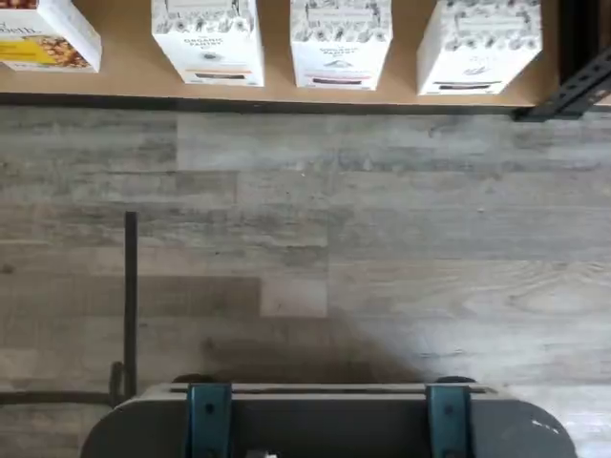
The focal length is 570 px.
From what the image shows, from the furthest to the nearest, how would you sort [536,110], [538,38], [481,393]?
[536,110] > [538,38] > [481,393]

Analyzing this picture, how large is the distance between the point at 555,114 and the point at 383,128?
0.877 feet

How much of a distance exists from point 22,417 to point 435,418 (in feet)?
2.31

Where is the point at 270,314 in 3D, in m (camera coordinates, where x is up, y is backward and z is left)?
(-0.121, -0.927, 0.070)

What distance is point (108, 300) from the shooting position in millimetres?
937

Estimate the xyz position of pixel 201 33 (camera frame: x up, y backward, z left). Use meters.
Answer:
(0.249, -0.701, 0.136)

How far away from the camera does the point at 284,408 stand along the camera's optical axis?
1.906 ft

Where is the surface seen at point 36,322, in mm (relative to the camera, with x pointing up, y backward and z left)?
(-134, -939, 449)

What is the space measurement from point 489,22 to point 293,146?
36.6 cm

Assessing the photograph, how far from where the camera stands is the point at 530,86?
87.3cm

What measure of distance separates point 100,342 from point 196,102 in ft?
1.36

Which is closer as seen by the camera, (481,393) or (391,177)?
(481,393)

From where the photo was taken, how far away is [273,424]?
581mm

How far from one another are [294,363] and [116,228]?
0.36 m

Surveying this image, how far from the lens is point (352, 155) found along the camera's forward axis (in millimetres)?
942

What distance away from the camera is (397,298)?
36.38 inches

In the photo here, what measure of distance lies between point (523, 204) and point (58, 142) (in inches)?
30.05

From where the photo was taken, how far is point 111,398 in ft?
3.06

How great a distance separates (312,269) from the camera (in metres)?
0.93

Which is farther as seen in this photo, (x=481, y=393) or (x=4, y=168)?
(x=4, y=168)

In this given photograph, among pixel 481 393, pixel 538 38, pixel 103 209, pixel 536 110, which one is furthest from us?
pixel 103 209

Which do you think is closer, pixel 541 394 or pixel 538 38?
pixel 538 38

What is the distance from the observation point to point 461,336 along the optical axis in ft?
3.02
